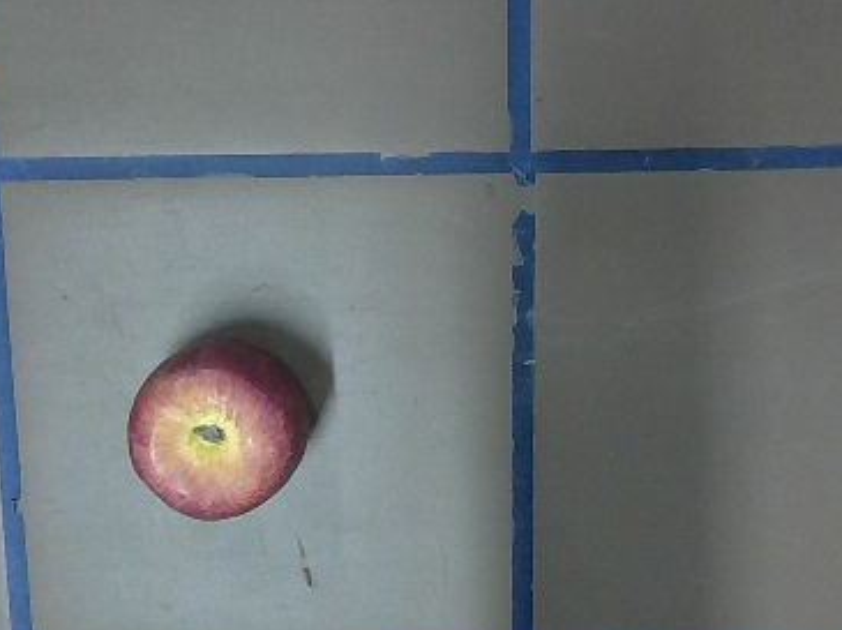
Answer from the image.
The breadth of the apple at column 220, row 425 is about 0.075 m.
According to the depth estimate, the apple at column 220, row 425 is 0.434 m from the camera.
